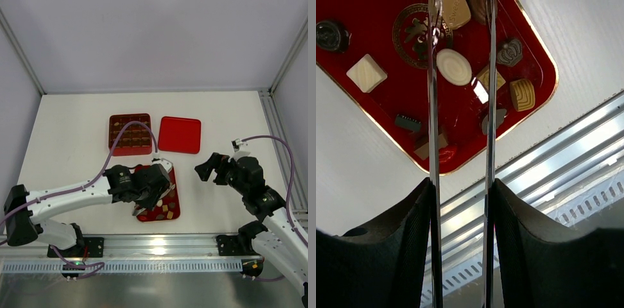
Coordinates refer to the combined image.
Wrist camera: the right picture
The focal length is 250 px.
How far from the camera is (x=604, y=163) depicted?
30.4cm

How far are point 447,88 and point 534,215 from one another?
18.7cm

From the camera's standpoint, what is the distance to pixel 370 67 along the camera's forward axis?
0.731 ft

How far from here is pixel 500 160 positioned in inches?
11.43

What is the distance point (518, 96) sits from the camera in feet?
0.77

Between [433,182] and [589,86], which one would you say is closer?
[433,182]

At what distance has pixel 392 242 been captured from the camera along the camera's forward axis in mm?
61

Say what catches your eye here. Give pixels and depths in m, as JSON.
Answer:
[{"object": "chocolate", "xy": [454, 67], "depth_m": 0.231}]

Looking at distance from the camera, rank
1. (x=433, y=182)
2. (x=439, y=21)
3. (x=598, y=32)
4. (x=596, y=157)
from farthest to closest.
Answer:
(x=596, y=157) → (x=598, y=32) → (x=439, y=21) → (x=433, y=182)

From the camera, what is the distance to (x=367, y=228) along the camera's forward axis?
0.256 ft

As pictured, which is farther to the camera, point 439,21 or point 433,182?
point 439,21

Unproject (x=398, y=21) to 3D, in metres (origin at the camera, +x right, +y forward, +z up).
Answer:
(-0.065, 0.224, 0.119)

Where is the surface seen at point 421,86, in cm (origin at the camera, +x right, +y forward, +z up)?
(-4.8, 24.8, 6.6)

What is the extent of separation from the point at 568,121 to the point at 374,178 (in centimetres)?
22.7

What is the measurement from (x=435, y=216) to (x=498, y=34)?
0.18 m

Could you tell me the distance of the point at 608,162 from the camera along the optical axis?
0.997 feet

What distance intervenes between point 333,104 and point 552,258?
0.26m

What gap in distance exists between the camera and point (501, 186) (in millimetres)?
130
